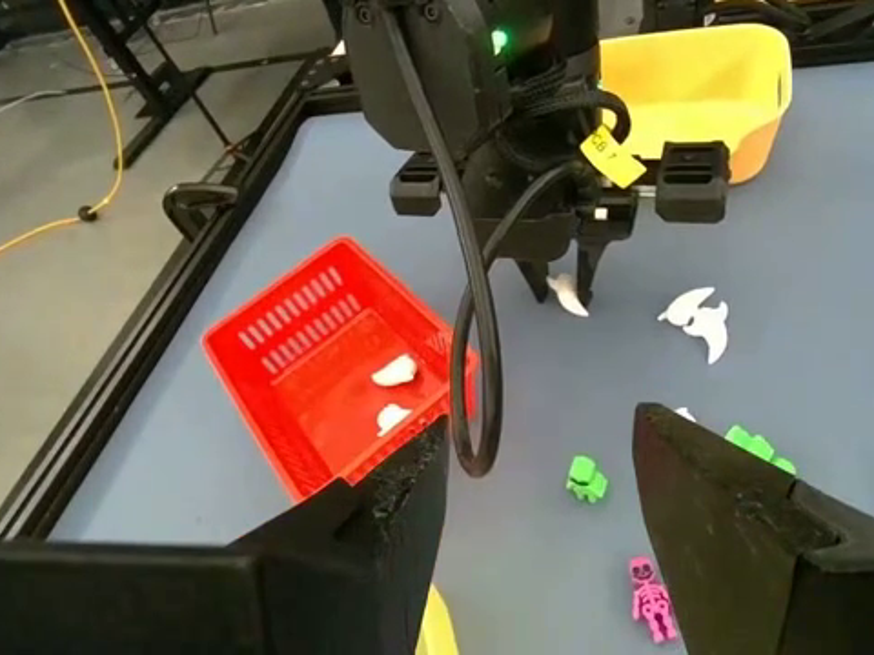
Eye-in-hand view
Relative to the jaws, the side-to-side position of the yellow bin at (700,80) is 16cm to the right.
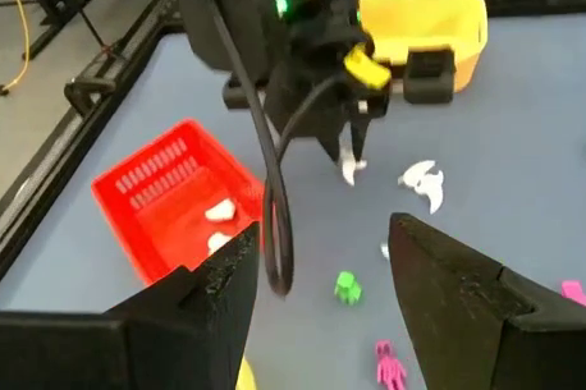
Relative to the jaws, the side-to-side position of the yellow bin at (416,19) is 15cm to the right.
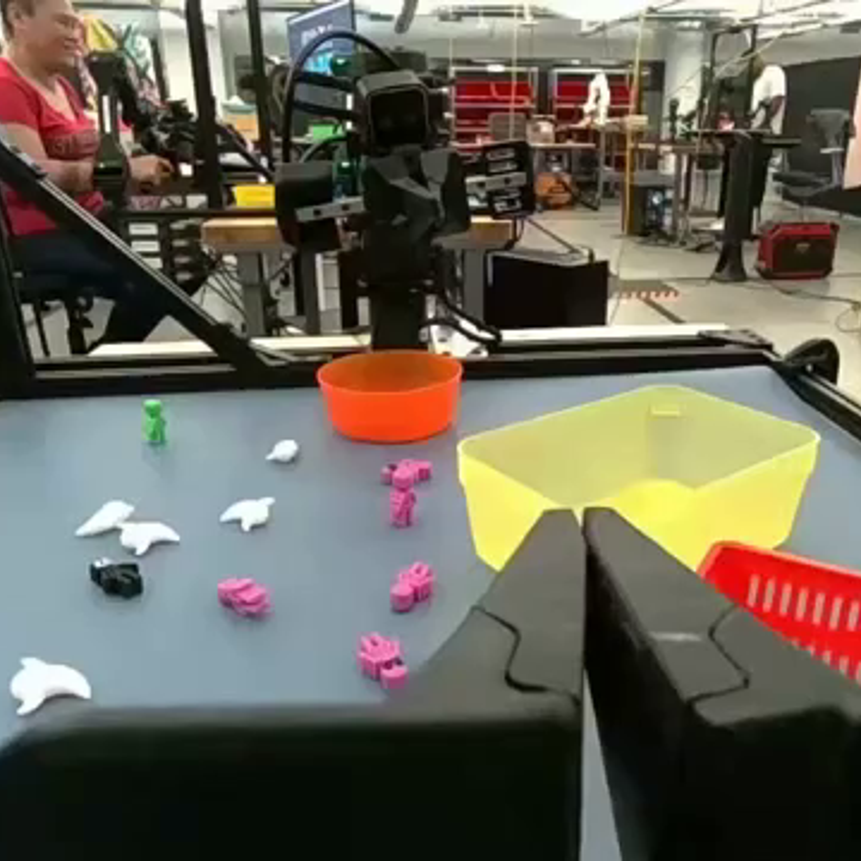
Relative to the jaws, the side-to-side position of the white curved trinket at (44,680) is 21cm to the left.
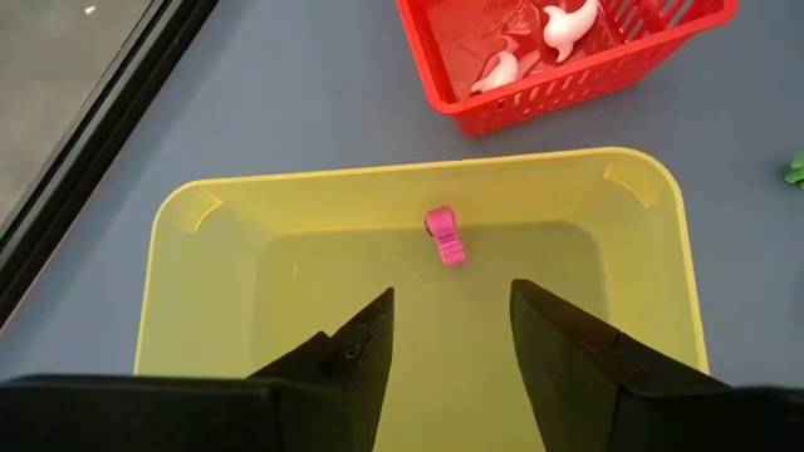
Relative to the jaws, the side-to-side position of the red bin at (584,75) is 6cm to the right.
